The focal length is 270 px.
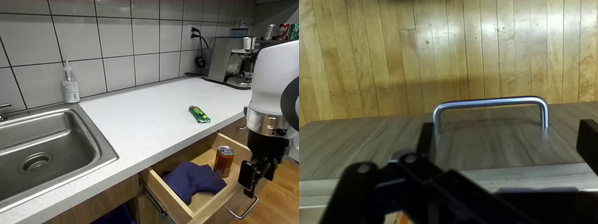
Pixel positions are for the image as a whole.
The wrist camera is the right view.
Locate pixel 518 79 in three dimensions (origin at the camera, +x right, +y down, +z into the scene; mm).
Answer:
(265, -120, 990)

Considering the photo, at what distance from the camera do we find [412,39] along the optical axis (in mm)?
968

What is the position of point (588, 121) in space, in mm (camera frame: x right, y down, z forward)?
(80, 6, 149)

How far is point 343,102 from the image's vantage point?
103.9 cm

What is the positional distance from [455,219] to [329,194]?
0.133m

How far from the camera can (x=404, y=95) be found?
1.025 meters

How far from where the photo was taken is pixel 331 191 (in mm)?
187

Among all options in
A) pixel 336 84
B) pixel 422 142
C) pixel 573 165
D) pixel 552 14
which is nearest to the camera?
pixel 422 142

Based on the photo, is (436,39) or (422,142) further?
(436,39)

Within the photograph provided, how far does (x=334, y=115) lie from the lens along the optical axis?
105.4 centimetres

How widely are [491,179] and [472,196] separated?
3.88 inches

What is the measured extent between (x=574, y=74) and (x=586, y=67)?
0.155 feet

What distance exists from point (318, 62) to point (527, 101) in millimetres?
955

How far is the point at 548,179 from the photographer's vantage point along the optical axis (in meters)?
0.181

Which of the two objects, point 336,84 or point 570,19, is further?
point 336,84

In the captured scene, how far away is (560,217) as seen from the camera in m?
0.085

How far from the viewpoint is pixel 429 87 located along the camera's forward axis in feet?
3.327

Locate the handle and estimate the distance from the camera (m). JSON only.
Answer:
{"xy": [490, 102], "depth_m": 0.246}
